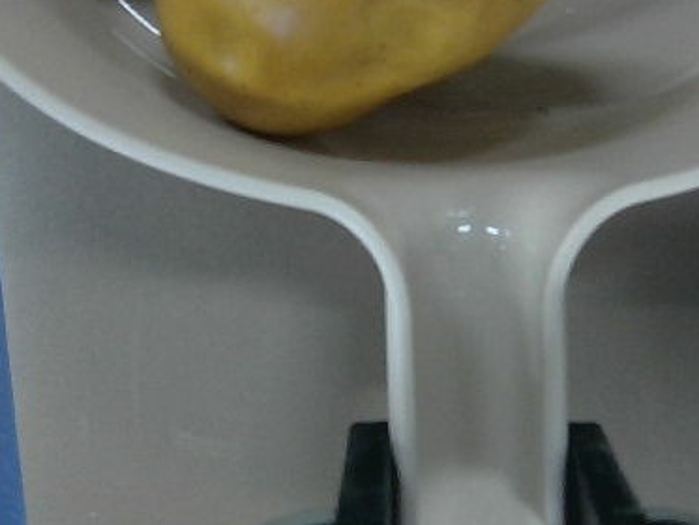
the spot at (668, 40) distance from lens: 194 mm
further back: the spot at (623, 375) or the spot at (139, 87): the spot at (623, 375)
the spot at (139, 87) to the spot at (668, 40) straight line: 117 mm
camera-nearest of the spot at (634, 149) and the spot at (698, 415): the spot at (634, 149)
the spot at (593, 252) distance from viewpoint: 218 mm
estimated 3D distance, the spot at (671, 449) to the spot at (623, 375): 25 mm
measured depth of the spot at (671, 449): 228 mm
